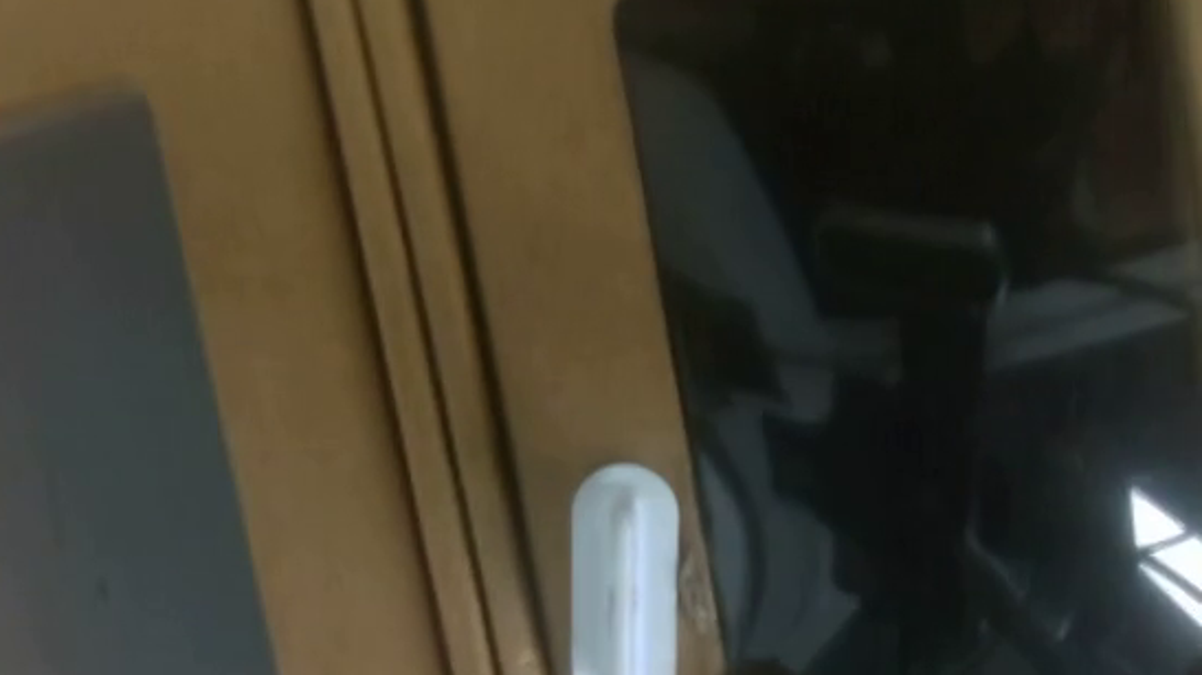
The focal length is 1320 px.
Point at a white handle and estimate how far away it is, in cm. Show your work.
Position in the image: (625, 590)
Endpoints: (572, 591), (677, 591)
Apparent size = 677 - 572 = 105 px
Real size ≈ 1.6 cm
Depth = focal length · real size / apparent size = 1320 · 1.6 / 105 = 20.1 cm
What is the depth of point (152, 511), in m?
0.22
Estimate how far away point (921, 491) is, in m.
0.20
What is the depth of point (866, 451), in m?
0.20
